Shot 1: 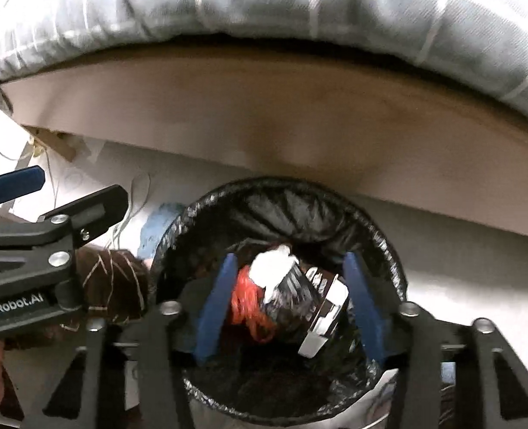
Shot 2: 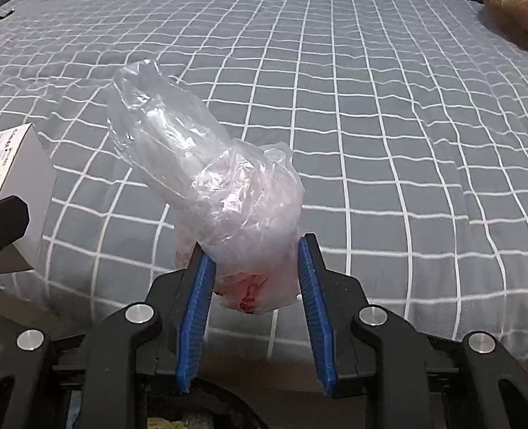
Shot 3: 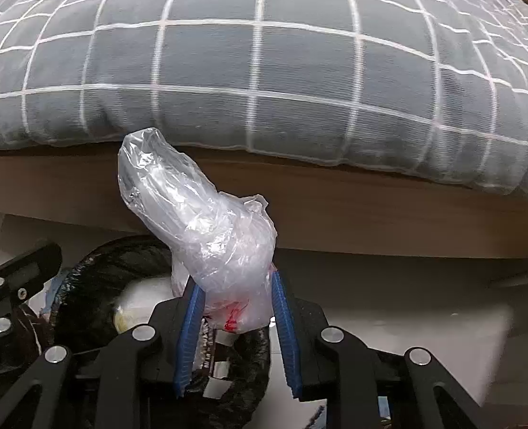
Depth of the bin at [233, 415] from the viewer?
Looks like 25.6 cm.
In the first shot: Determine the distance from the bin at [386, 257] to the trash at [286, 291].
About 17.9 cm apart.
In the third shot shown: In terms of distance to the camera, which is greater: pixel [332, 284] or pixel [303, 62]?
It's pixel [332, 284].
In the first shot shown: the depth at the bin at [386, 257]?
About 24.9 cm from the camera.
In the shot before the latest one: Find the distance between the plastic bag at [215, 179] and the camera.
10.8 cm, roughly.
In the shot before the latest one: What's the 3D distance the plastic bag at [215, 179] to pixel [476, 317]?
Around 25.1 cm, point to point.
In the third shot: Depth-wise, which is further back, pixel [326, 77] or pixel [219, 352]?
I'd go with pixel [219, 352].
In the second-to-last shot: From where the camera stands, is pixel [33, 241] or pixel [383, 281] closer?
The nearer one is pixel [33, 241].
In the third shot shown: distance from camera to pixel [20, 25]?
Depth: 12.8 cm.
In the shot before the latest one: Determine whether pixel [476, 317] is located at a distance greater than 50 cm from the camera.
no
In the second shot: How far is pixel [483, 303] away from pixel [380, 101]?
Somewhere around 26.2 cm.
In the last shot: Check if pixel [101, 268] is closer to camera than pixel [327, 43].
no
